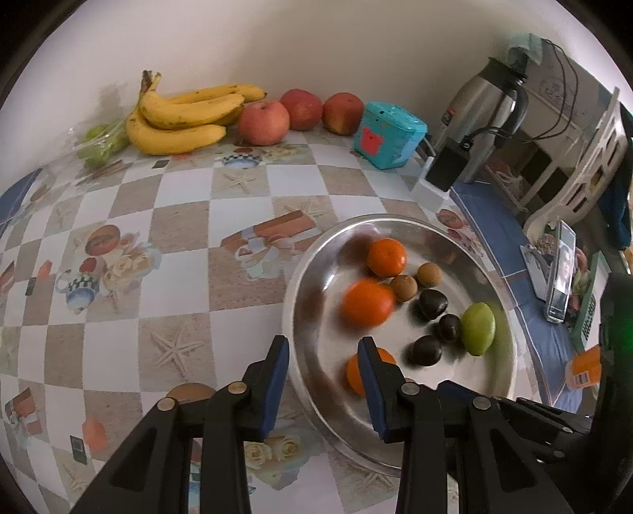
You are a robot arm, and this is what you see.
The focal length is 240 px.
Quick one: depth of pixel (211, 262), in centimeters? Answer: 20.1 cm.
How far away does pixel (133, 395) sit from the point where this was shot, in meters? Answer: 0.130 m.
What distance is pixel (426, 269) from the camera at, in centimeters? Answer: 22.7 cm.
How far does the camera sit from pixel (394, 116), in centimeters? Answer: 26.4 cm.
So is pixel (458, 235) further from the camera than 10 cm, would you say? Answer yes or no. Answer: Yes.
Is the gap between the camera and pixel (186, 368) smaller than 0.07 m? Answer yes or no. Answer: No.
